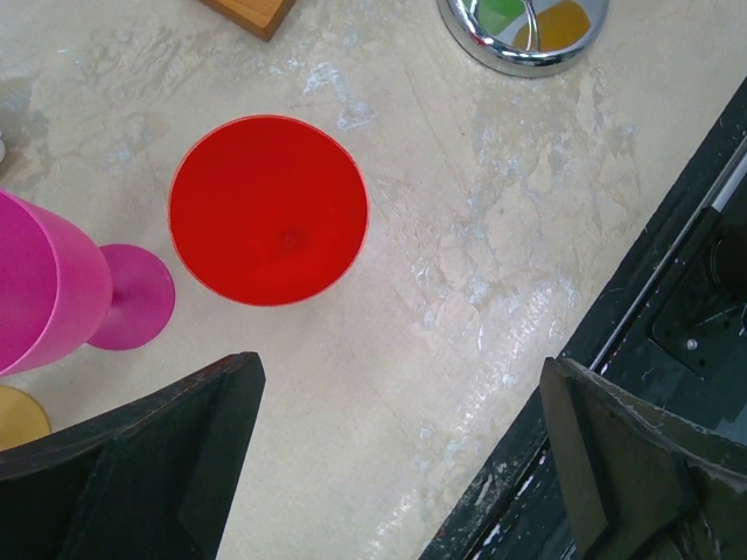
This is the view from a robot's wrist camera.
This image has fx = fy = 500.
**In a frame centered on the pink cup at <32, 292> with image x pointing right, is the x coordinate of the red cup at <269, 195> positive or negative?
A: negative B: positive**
B

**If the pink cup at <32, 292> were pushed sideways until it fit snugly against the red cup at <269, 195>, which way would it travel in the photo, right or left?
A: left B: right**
B

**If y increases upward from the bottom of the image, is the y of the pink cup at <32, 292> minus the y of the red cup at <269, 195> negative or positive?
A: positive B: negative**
B

